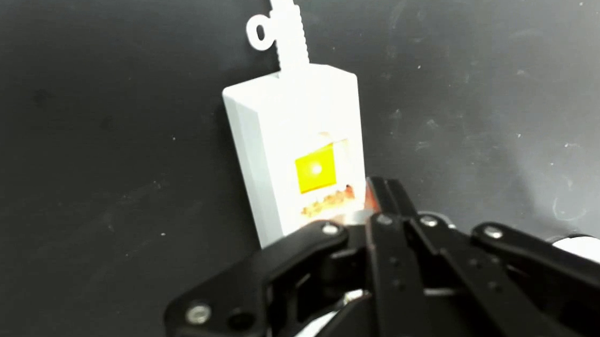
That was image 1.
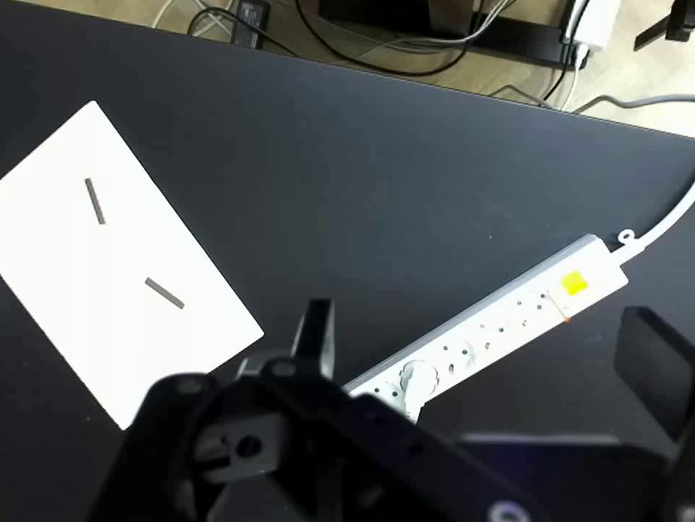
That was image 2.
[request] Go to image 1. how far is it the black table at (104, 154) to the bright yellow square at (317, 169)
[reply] about 0.102 metres
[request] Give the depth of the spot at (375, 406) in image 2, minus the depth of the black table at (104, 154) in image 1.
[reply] -0.094 metres
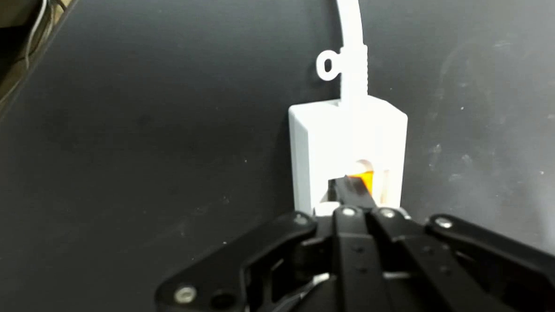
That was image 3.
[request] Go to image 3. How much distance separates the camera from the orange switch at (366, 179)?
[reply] about 0.167 metres
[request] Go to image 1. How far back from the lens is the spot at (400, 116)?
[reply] about 0.227 metres
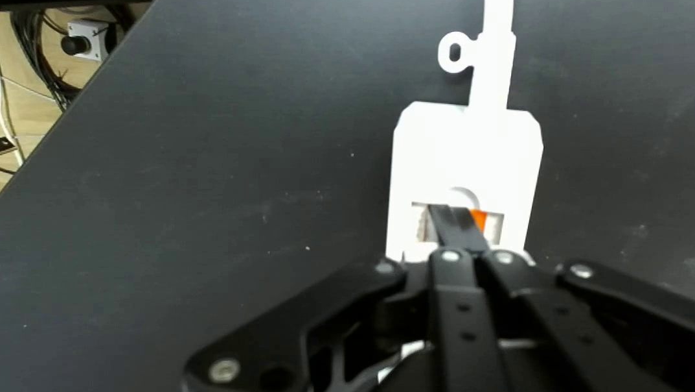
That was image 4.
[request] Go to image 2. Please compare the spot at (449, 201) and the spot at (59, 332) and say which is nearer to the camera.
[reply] the spot at (449, 201)
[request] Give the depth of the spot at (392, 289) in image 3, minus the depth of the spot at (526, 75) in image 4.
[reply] -0.089 metres
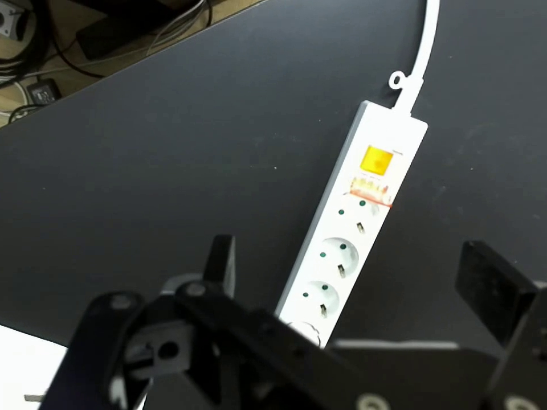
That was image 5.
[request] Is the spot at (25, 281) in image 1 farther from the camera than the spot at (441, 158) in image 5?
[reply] no
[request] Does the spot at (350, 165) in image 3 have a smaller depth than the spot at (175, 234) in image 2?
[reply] yes
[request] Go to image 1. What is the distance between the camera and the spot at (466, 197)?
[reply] about 0.271 metres
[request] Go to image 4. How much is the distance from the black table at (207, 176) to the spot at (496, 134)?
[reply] about 0.142 metres
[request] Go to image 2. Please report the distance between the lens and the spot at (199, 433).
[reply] about 0.096 metres
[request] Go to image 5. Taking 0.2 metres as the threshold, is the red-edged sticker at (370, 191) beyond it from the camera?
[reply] yes
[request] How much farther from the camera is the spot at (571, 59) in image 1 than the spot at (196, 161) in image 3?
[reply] 0.057 metres
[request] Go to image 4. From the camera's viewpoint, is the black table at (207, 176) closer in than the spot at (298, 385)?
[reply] no
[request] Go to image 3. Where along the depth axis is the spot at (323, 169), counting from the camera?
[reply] about 0.161 metres
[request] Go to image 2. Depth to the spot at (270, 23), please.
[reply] about 1.257 metres
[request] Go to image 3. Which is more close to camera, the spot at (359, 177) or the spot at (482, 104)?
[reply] the spot at (359, 177)
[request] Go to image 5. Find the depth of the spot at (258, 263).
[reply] about 0.396 metres
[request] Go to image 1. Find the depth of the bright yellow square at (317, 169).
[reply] about 0.173 metres
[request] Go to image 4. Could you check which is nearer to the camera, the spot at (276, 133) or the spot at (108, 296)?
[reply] the spot at (276, 133)
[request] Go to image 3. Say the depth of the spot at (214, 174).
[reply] about 0.193 metres
